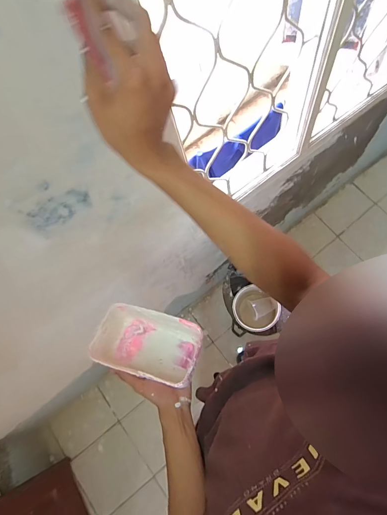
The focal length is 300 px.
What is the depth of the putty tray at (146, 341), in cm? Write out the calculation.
Endpoints: (97, 328), (197, 358)
Physical size ≈ 19.2 cm
Size in pixels = √((197 - 97)² + (358 - 328)²) = 104 px
Distance from the camera = focal length · physical size / size in pixels = 300 · 19.2 / 104 = 55.4 cm
